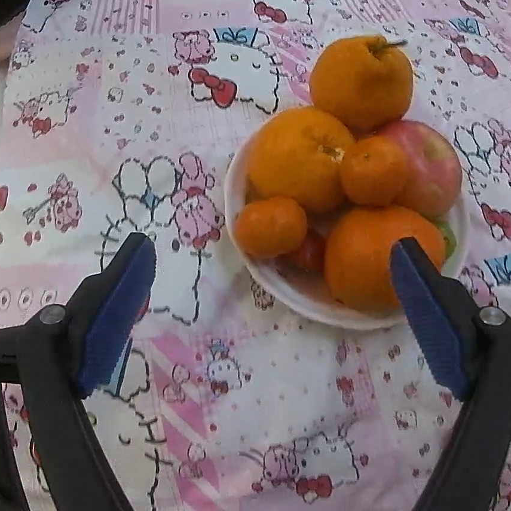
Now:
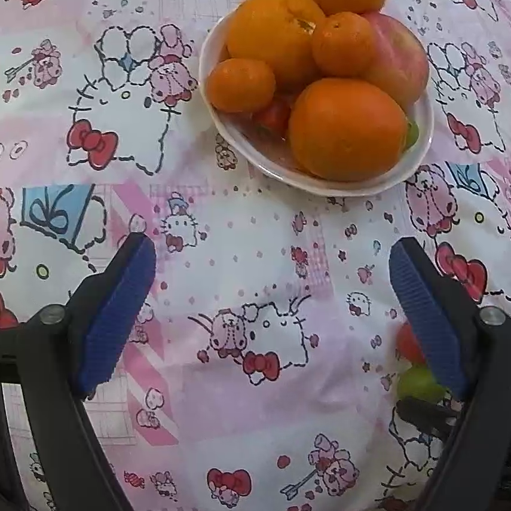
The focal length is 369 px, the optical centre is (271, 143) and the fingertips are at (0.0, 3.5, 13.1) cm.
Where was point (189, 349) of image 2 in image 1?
[243, 481]
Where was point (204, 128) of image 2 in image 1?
[237, 270]
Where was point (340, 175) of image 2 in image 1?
[380, 306]
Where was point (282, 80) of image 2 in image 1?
[313, 213]
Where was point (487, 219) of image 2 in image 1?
out of view
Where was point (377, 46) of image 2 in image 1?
[409, 168]
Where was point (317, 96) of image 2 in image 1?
[351, 232]
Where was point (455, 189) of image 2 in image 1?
[495, 288]
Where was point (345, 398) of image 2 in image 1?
[396, 503]
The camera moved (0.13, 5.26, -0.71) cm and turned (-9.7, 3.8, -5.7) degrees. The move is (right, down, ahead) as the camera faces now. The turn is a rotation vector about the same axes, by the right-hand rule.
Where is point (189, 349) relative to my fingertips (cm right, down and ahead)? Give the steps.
In image 1: (243, 481)
Lens distortion: too large to triangulate
Depth by eye ≈ 19.1 cm
Right of the camera ≈ -4.9 cm
Down from the camera ≈ 12.3 cm
From the fingertips = (right, down, depth) - fingertips = (-4.9, 12.3, 19.1) - (0.0, 3.5, 13.1) = (-4.9, 8.8, 6.0) cm
Between the fingers? no
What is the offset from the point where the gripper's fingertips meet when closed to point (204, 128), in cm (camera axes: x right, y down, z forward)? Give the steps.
In image 1: (237, 270)
Lens distortion: too large to triangulate
Depth by eye ≈ 26.2 cm
Right of the camera = (x - centre x) * depth / focal length = (204 - 271) * 26.2 / 369 = -4.8 cm
Down from the camera = (y - centre y) * depth / focal length = (128 - 143) * 26.2 / 369 = -1.1 cm
From the fingertips = (right, down, depth) - fingertips = (-4.8, -1.1, 26.2) - (0.0, 3.5, 13.1) = (-4.8, -4.6, 13.1) cm
Between the fingers? no
